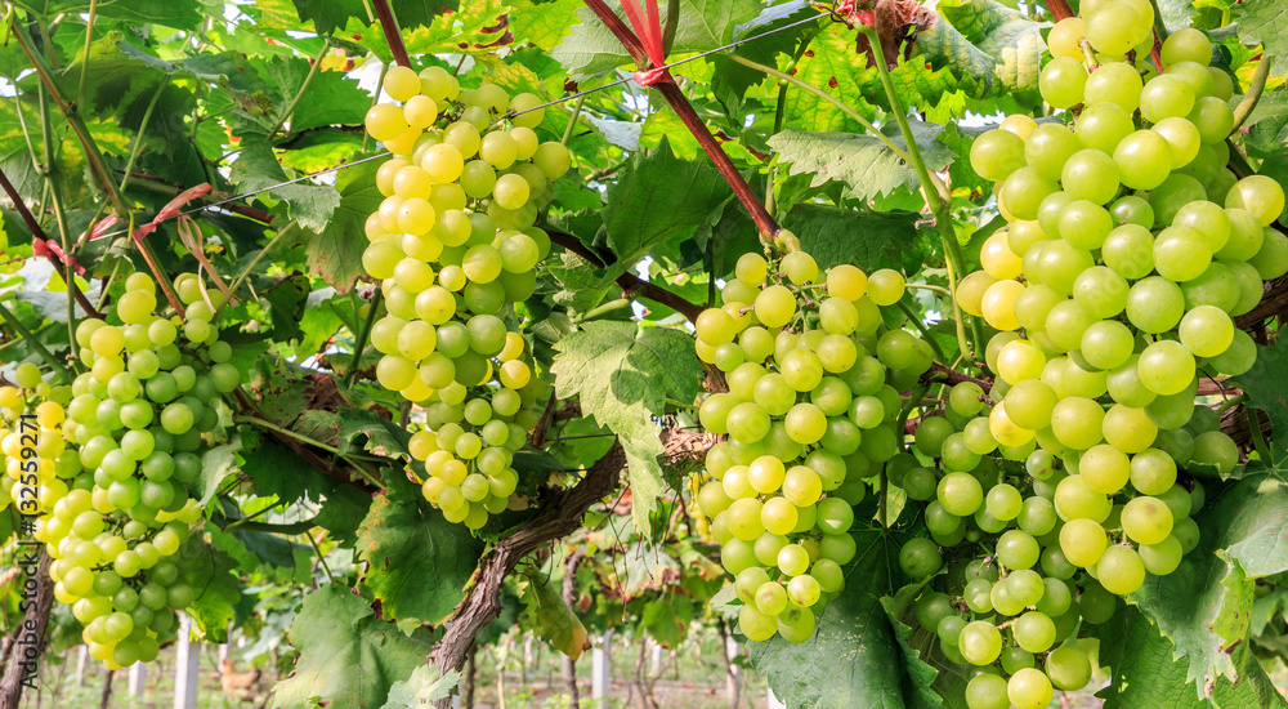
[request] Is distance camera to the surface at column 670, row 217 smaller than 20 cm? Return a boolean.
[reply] false
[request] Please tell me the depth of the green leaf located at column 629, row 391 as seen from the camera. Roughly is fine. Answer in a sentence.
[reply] In camera coordinates, the green leaf located at column 629, row 391 has a depth of 53 cm.
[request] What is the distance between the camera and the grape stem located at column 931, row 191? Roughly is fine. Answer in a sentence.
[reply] The distance between the lens and the grape stem located at column 931, row 191 is 49 cm.
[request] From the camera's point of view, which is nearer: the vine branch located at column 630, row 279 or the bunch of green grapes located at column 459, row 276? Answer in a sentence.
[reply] Of the vine branch located at column 630, row 279 and the bunch of green grapes located at column 459, row 276, the lower depth value goes to the bunch of green grapes.
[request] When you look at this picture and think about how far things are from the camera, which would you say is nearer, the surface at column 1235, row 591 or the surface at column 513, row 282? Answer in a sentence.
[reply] Looking at the surface at column 1235, row 591 and the surface at column 513, row 282, what sits nearer the lens is the surface at column 1235, row 591.
